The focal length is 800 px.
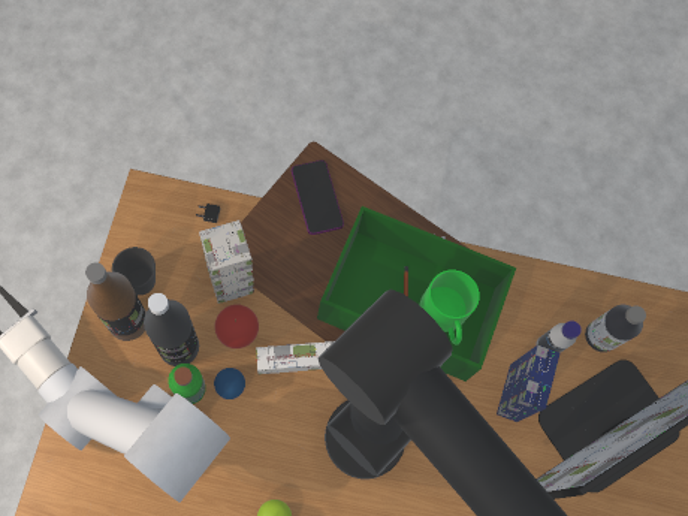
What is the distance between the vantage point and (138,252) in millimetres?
1468

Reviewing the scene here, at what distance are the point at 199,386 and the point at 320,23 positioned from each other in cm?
180.3

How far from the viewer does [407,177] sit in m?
2.66

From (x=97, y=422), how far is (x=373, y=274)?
599mm

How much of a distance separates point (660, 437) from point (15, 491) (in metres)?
1.85

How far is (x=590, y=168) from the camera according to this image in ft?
8.96

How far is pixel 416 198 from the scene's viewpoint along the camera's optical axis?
8.664 ft

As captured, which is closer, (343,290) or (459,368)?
(459,368)

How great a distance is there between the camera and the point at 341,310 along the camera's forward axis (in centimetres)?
141.5

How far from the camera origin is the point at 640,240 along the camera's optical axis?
8.722ft

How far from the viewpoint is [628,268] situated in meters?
2.62

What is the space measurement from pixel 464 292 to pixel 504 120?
1375 millimetres

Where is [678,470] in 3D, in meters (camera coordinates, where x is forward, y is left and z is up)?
(1.497, -0.600, -0.382)

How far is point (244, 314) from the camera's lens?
4.750ft

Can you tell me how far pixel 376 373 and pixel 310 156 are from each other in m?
0.82

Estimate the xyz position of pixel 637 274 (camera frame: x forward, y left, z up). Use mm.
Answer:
(2618, -931, -51)

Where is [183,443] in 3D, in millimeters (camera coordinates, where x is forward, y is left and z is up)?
(1039, 209, -241)

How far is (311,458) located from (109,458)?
360mm

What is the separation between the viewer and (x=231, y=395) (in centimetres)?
142.6
